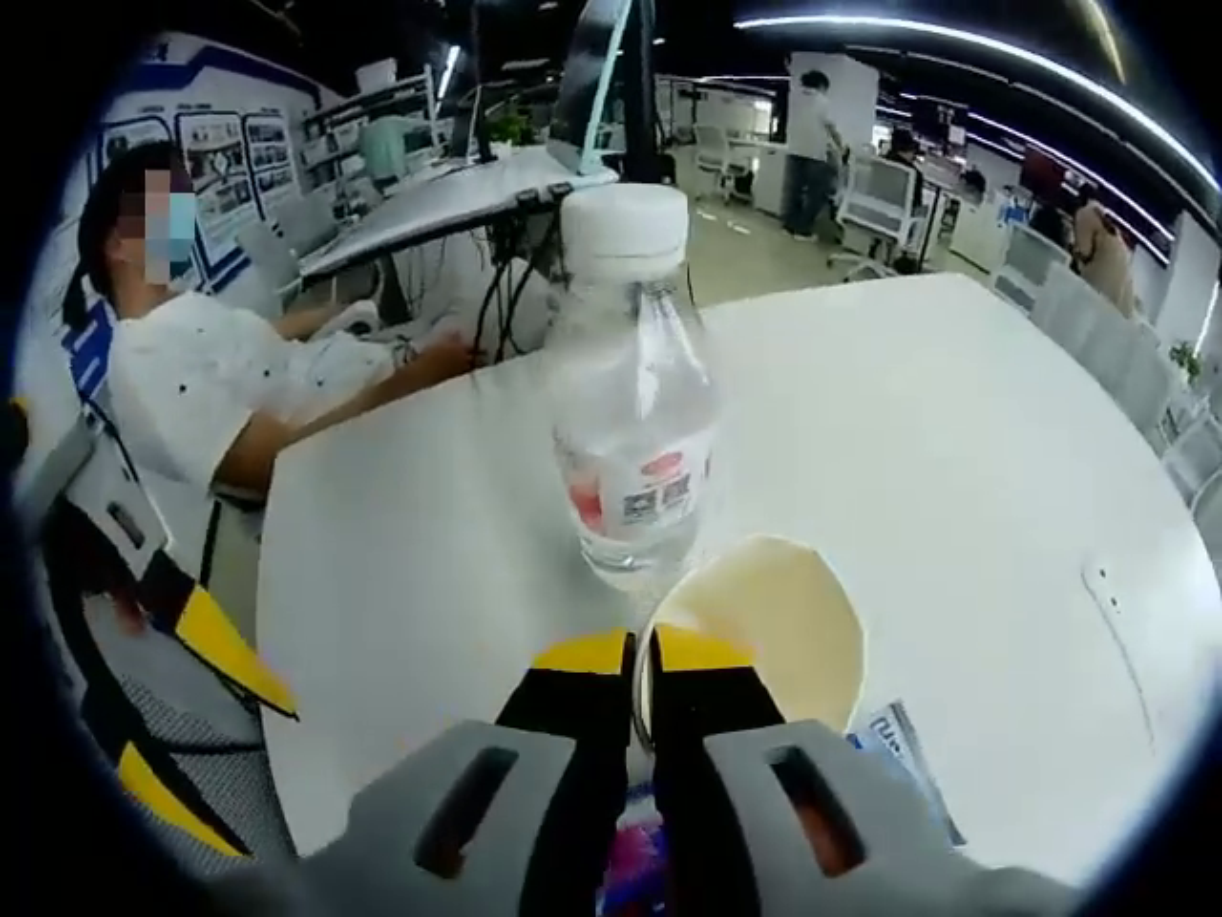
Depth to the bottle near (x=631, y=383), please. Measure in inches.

4.1 in

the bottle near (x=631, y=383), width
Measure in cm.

4.9 cm

